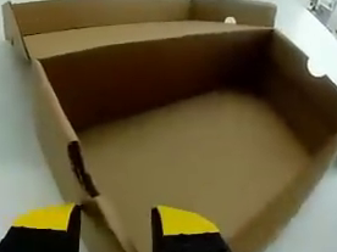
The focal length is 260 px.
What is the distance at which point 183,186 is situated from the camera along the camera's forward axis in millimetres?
218

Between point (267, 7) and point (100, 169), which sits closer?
point (100, 169)

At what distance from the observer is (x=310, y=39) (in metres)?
0.636

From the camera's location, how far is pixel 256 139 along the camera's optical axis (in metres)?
0.286

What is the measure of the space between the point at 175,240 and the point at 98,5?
0.292 metres

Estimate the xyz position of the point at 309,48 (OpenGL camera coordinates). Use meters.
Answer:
(0.381, 0.184, -0.583)

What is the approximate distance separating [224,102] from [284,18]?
540mm

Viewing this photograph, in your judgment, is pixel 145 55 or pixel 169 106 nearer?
pixel 145 55

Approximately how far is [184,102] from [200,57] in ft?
0.183

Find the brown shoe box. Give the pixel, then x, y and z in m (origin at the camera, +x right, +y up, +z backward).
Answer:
(191, 137), at (0.023, -0.011, -0.255)

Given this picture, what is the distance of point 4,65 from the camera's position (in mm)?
231

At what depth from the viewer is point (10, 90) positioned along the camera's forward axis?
0.216m

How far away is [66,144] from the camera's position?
109 millimetres

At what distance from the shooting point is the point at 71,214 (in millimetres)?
96

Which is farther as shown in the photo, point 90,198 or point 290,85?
point 290,85

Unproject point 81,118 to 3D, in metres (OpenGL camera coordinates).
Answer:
(-0.073, 0.005, -0.208)

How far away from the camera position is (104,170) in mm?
202

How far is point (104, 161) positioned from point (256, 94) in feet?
0.766
